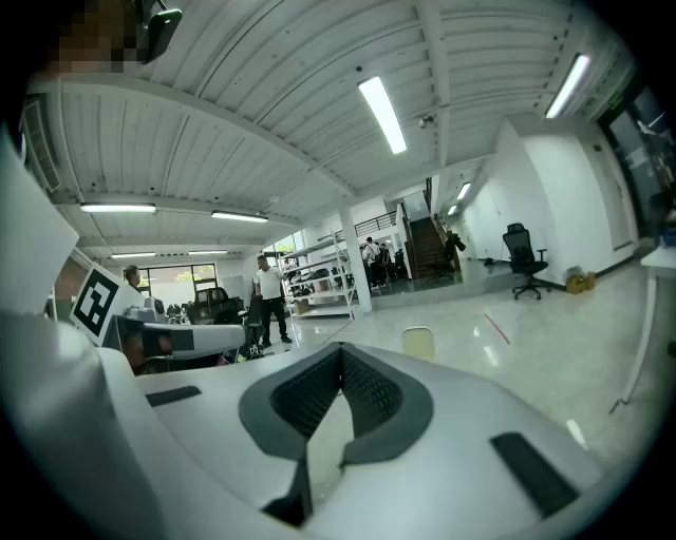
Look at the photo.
**Question:** Pick the farther one: the spot at pixel column 378, row 173 or the spot at pixel column 442, row 138.
**Answer:** the spot at pixel column 378, row 173

**Question:** How far does the camera sit from the spot at pixel column 419, row 305?
**Answer:** 302 cm

**Question:** dist the bin at column 417, row 344 to the spot at pixel column 261, row 206?
**Answer:** 366 cm

**Question:** Determine the distance from the spot at pixel column 378, row 173 to the spot at pixel column 442, row 138.
**Answer:** 139 cm

**Question:** Need depth of the bin at column 417, row 344 from the camera.
**Answer:** 80 cm

**Question:** farther from camera: the spot at pixel column 229, row 225 or the spot at pixel column 452, row 203?
**Answer:** the spot at pixel column 452, row 203

